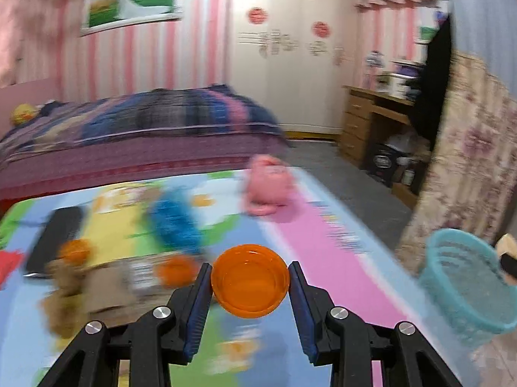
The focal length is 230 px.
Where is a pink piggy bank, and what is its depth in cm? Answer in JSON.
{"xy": [269, 189], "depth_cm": 36.1}
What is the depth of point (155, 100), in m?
1.306
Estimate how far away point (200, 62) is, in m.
2.404
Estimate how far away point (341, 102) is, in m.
2.472
